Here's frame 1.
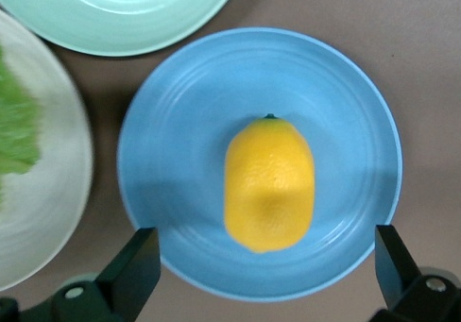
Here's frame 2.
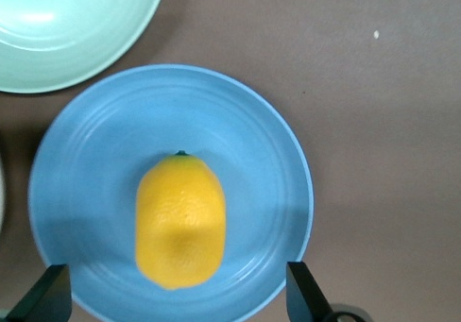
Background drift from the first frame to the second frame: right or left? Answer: Left
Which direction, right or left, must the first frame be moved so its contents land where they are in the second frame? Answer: Left
